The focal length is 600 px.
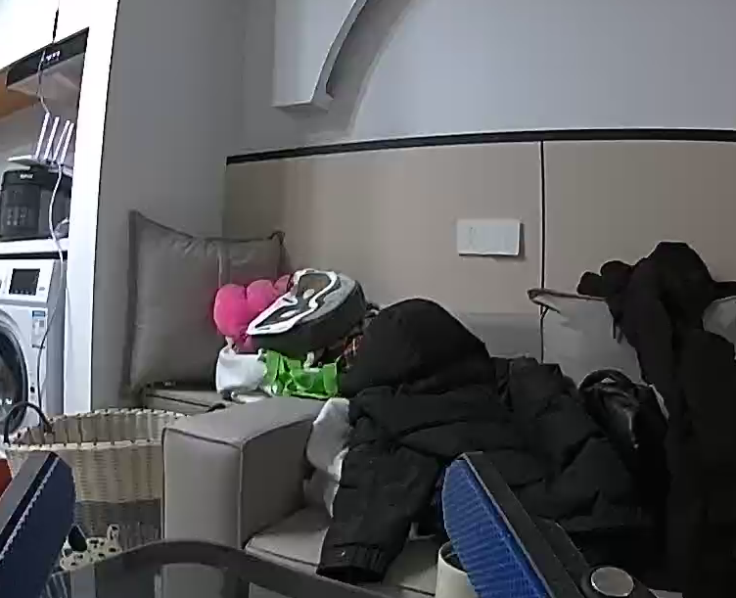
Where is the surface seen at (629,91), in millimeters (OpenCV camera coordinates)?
(689, -520, 1375)

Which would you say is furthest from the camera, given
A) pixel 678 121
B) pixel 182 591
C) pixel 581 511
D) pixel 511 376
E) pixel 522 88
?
pixel 522 88

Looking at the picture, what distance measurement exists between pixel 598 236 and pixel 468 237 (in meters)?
0.34

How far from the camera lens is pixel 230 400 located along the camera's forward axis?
143.6cm

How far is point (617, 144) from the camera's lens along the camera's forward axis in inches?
54.43

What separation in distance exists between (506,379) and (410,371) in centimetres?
19.5

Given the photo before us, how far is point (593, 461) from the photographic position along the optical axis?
83.7 cm

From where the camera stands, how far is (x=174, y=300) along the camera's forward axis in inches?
60.03

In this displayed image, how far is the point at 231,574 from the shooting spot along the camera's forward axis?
65.5cm

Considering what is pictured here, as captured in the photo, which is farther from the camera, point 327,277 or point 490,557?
point 327,277

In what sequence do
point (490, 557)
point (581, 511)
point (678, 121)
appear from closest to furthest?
point (490, 557) < point (581, 511) < point (678, 121)

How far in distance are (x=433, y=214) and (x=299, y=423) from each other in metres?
0.73

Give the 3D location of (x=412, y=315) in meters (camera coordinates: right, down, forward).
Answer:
(0.092, 0.034, 1.237)

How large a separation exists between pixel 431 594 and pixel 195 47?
1.67 meters

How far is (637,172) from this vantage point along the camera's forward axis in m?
1.36

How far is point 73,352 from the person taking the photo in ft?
4.80

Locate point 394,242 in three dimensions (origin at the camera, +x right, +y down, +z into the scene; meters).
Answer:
(0.075, -0.153, 1.636)

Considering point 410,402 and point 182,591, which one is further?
point 410,402

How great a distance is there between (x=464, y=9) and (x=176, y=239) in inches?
41.58

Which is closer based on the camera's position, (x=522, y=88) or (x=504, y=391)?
(x=504, y=391)

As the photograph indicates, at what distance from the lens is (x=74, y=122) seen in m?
2.03

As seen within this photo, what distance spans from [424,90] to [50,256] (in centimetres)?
116.1

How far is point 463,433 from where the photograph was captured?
1.04m
